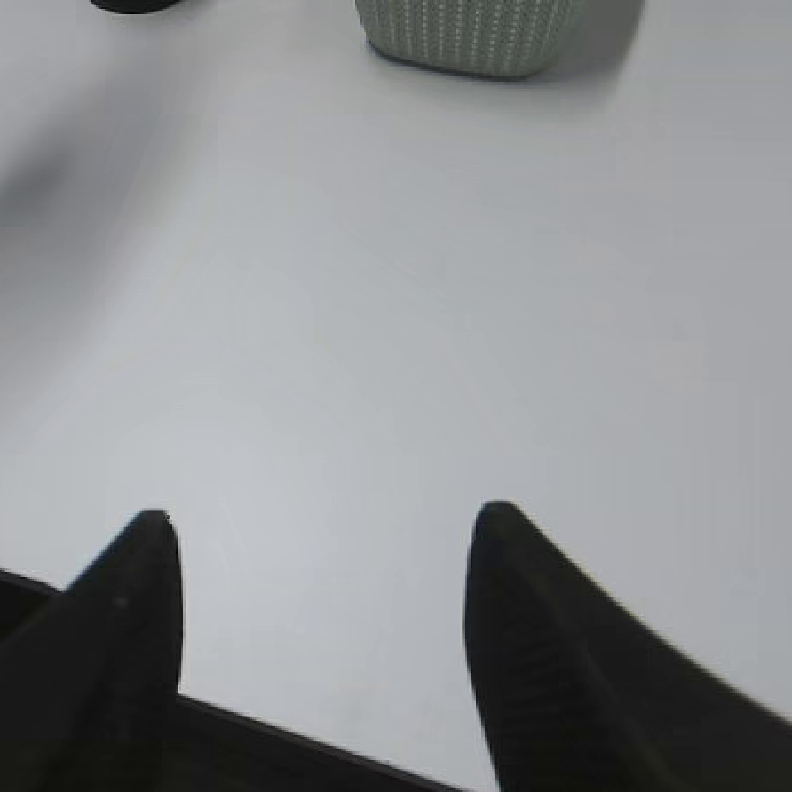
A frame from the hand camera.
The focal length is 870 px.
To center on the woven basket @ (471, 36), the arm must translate right.
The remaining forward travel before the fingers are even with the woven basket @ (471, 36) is 17.1 in.
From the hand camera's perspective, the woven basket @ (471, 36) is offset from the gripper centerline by 2.0 in up.
